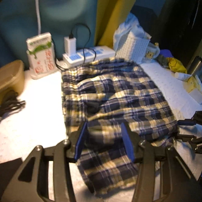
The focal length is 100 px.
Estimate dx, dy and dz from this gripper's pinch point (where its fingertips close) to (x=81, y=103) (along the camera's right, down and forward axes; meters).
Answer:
(-0.040, -0.029, 0.047)

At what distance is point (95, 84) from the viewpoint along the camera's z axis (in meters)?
0.201

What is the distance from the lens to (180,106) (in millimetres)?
245

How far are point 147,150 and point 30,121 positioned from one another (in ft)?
0.679

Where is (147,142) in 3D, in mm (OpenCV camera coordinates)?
(42, 39, 74)

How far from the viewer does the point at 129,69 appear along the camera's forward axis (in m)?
0.250

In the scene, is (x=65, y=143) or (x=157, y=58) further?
(x=157, y=58)

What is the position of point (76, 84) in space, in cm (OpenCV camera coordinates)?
(-5.3, -3.6, 20.0)

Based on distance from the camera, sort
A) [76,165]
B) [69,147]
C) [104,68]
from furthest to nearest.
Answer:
1. [104,68]
2. [76,165]
3. [69,147]

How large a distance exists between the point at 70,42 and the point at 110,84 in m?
0.186

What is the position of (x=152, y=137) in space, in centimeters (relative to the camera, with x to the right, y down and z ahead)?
(9.9, 7.2, 15.8)

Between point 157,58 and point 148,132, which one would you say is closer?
point 148,132

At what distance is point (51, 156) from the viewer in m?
0.066

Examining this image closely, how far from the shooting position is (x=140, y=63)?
1.143 ft

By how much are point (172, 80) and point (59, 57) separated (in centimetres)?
47.6

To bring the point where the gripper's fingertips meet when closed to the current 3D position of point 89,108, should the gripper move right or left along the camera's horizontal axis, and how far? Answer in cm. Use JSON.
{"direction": "left", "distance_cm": 2.5}

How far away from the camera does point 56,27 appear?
194mm

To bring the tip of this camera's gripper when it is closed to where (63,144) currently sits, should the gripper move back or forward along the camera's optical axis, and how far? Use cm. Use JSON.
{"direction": "back", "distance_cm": 5.6}

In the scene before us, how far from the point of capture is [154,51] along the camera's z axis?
12.45 inches

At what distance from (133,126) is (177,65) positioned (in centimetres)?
41.9

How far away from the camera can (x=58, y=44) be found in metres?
0.254

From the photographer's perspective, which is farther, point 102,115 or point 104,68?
point 104,68

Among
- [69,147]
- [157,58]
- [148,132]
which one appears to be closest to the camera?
[69,147]

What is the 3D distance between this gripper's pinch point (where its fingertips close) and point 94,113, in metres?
0.055

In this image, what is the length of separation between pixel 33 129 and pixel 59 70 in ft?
0.606

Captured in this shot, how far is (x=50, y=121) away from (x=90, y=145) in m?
0.092

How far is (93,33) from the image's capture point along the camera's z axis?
267 millimetres
